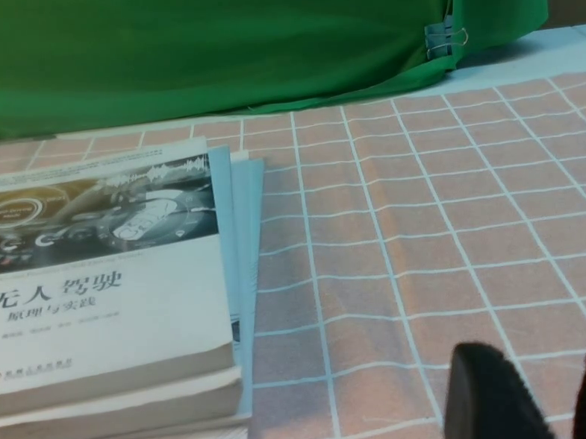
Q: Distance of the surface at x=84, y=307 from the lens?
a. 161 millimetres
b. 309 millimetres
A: b. 309 millimetres
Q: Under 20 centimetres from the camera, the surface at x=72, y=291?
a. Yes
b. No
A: b. No
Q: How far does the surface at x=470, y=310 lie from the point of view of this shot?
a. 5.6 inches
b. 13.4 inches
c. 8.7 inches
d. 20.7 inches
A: b. 13.4 inches
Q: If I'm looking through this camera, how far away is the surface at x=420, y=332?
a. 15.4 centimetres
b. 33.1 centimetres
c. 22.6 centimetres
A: b. 33.1 centimetres
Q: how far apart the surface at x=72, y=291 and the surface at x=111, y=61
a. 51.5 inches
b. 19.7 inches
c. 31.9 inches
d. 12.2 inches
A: d. 12.2 inches
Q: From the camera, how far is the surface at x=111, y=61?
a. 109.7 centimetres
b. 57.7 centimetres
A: b. 57.7 centimetres
